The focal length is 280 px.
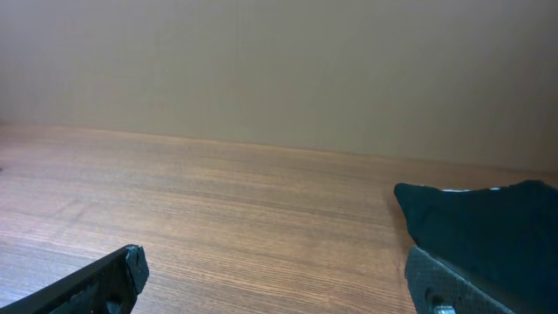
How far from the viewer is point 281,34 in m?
0.535

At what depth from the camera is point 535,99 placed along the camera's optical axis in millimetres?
499

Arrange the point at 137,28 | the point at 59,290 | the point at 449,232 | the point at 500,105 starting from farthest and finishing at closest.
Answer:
the point at 137,28
the point at 500,105
the point at 449,232
the point at 59,290

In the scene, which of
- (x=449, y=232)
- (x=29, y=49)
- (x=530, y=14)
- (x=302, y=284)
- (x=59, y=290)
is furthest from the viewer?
(x=29, y=49)

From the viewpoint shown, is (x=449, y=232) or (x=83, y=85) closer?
(x=449, y=232)

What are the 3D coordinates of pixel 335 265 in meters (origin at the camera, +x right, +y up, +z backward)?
(0.070, -0.130, -0.334)

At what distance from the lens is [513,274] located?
0.314m

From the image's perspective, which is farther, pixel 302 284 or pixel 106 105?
pixel 106 105

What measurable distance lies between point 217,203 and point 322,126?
283mm

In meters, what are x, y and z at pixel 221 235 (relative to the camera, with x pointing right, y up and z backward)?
(-0.073, -0.106, -0.378)

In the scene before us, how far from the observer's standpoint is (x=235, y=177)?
0.515m

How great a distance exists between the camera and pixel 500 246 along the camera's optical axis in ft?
1.148

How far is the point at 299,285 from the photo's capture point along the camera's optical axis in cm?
30.7

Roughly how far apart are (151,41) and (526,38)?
0.691 m

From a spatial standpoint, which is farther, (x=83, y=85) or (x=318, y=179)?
(x=83, y=85)

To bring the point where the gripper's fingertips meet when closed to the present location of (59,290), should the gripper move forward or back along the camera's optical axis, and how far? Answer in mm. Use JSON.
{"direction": "back", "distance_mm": 34}

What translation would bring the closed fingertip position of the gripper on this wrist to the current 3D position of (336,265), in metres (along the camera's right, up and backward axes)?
(0.071, -0.095, -0.239)

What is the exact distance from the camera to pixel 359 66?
1.746ft

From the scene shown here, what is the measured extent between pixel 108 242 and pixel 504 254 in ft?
1.619

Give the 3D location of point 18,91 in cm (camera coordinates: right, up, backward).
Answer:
(-67.3, 16.9, -73.2)

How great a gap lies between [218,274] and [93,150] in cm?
46.7

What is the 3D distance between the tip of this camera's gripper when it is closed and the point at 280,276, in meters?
0.246

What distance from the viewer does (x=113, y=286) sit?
78 millimetres

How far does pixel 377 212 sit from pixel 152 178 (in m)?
0.389

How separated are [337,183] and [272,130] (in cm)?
20.3

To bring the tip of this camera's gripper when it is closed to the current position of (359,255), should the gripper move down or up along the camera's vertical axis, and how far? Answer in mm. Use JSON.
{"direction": "down", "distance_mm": 88}

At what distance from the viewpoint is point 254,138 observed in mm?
648
